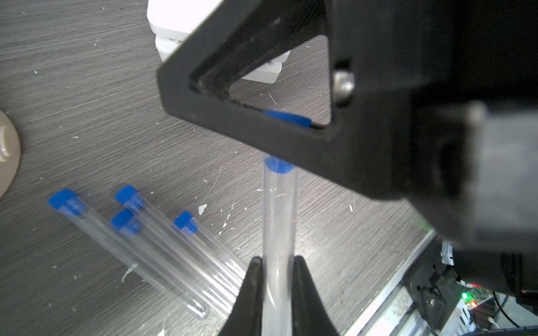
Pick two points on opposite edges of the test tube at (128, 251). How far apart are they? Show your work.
Real size ≈ 16.4 cm
Edges: (55, 193), (208, 315)
Apparent size = √((208 - 55)² + (315 - 193)²) = 196 px
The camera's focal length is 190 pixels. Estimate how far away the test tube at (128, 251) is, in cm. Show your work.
Depth = focal length · real size / apparent size = 190 · 16.4 / 196 = 15.9 cm
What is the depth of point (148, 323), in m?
0.162
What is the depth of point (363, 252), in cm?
24.3
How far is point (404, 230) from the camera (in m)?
0.272
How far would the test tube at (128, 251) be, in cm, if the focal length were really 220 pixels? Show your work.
Depth = focal length · real size / apparent size = 220 · 16.4 / 196 = 18.4 cm
